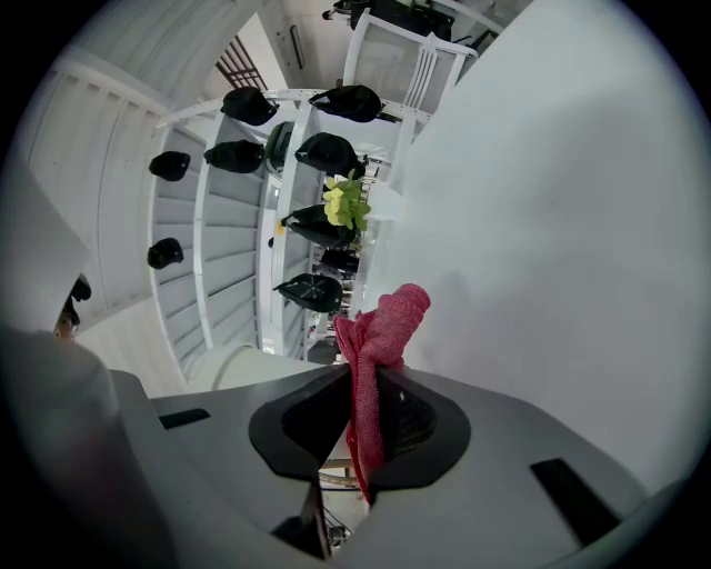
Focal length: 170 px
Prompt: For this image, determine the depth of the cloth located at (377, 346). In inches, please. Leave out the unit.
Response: 3.9

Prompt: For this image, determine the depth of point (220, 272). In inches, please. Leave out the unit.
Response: 30.7

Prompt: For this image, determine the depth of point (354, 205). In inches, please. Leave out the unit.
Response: 11.7

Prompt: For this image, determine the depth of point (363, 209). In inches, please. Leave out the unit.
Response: 11.7

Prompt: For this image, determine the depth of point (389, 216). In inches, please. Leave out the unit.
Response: 12.4

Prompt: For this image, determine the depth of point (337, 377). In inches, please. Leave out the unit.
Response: 3.4

